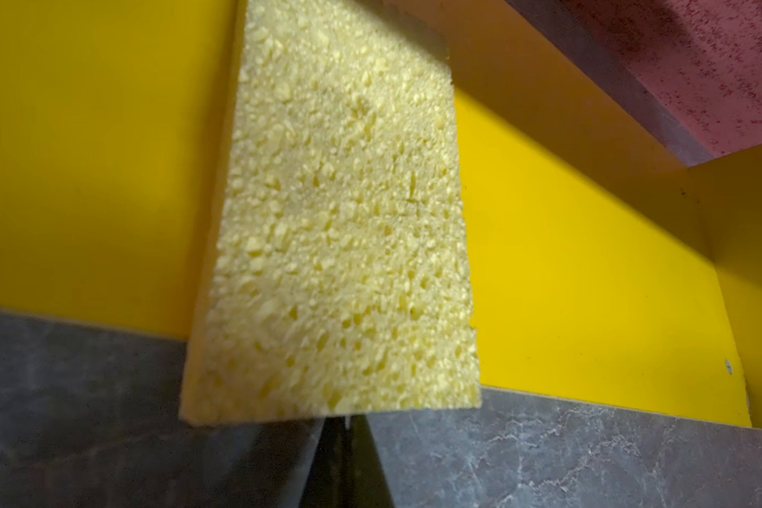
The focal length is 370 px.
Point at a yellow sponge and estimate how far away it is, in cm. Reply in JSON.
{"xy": [336, 213], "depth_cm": 9.1}
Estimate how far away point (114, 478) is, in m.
0.077
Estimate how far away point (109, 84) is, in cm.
8.5
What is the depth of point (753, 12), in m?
0.325
